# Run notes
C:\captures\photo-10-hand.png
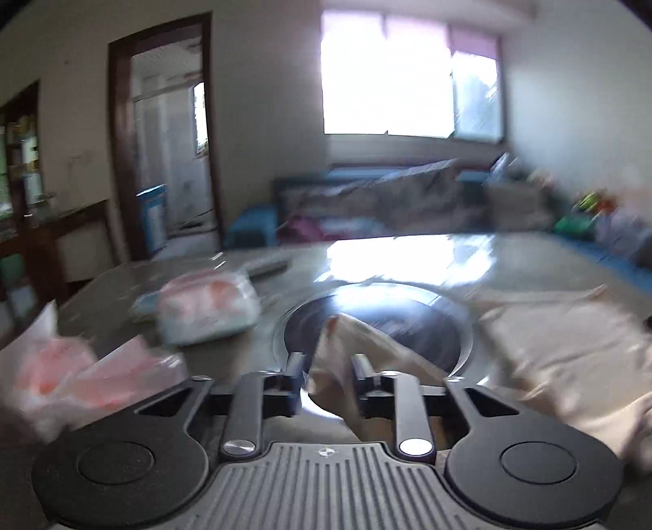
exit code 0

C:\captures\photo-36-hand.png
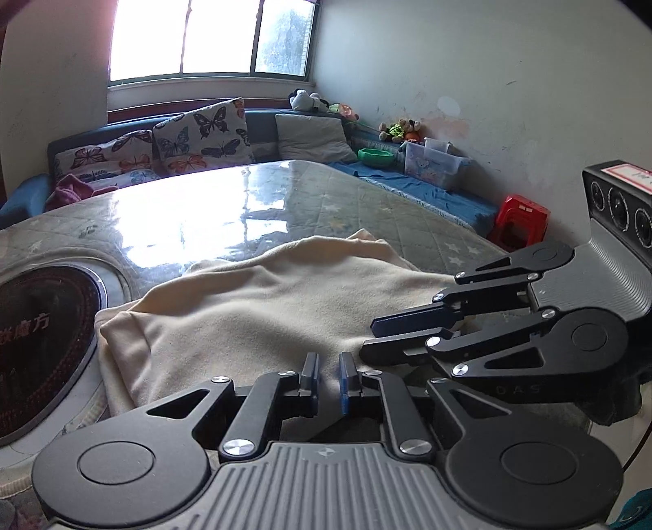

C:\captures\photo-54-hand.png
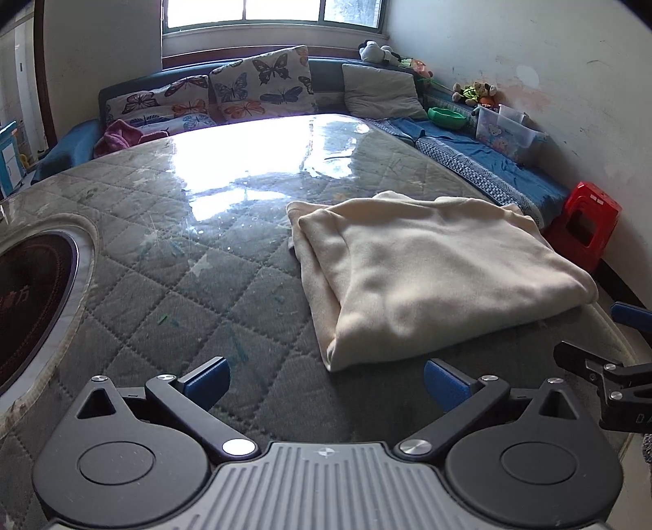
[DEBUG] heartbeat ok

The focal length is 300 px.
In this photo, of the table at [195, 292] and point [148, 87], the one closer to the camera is the table at [195, 292].
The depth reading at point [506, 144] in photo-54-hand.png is 143 centimeters.
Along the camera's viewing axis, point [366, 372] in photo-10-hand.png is 11 centimeters out.
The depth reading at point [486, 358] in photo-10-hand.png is 30 centimeters.
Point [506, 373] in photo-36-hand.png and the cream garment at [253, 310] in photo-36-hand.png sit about 14 centimeters from each other.
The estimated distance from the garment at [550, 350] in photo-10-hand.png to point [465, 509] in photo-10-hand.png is 34 centimeters.
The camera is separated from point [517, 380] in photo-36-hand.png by 11 centimeters.
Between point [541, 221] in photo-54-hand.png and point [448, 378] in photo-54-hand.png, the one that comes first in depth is point [448, 378] in photo-54-hand.png.
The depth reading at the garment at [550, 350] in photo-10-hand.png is 28 centimeters.
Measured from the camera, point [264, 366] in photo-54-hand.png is 17 centimeters away.
